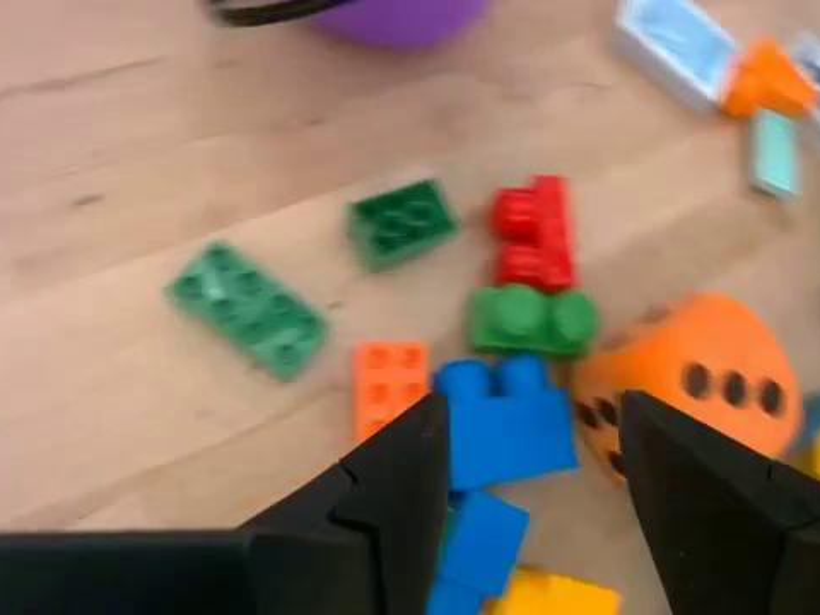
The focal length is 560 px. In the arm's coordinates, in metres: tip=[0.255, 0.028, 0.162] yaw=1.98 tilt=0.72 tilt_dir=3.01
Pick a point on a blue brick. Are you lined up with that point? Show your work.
Blue brick: at (501, 433)
Going straight down, the gripper lands at: (353, 436)
Error right in the picture ≈ 0.059 m
Error up in the picture ≈ 0.001 m
Picture right, in the arm's axes = (cos(yaw), sin(yaw)) = (cos(1.98), sin(1.98)) = (-0.398, 0.917)
Picture up, in the arm's axes = (-sin(yaw), cos(yaw)) = (-0.917, -0.398)
Move = error right × picture right + error up × picture up = 0.059 × (-0.398, 0.917) + 0.001 × (-0.917, -0.398) = (-0.024, 0.054) m
Goal = tip + move = (0.255, 0.028) + (-0.024, 0.054) = (0.231, 0.082) m
Distance to move = √((-0.024)² + 0.054²) = 0.059 m
Lined up (within 0.02 m)? 0.059 ≥ 0.02, so no
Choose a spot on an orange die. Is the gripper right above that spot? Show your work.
Orange die: at (699, 392)
Going straight down, the gripper lands at: (353, 436)
Error right in the picture ≈ 0.133 m
Error up in the picture ≈ 0.018 m
Picture right, in the arm's axes = (cos(yaw), sin(yaw)) = (cos(1.98), sin(1.98)) = (-0.398, 0.917)
Picture up, in the arm's axes = (-sin(yaw), cos(yaw)) = (-0.917, -0.398)
Move = error right × picture right + error up × picture up = 0.133 × (-0.398, 0.917) + 0.018 × (-0.917, -0.398) = (-0.069, 0.115) m
Goal = tip + move = (0.255, 0.028) + (-0.069, 0.115) = (0.186, 0.143) m
Distance to move = √((-0.069)² + 0.115²) = 0.134 m
Lined up (within 0.02 m)? 0.134 ≥ 0.02, so no
